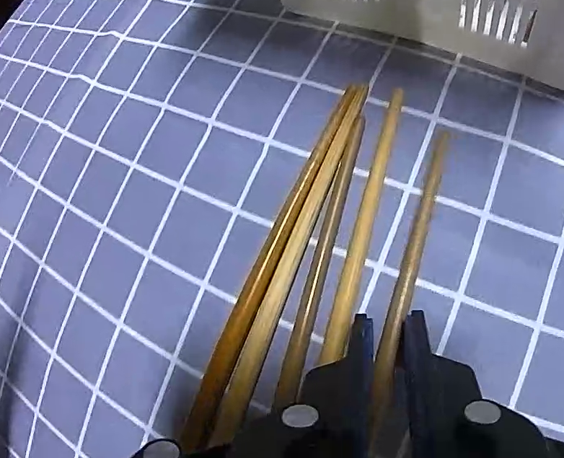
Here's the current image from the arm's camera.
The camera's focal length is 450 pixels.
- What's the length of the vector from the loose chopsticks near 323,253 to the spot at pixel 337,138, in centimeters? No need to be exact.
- 4 centimetres
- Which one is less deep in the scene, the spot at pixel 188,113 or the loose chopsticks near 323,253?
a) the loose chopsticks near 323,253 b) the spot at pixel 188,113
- a
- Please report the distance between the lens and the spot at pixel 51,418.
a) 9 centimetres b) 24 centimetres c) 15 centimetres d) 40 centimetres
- c
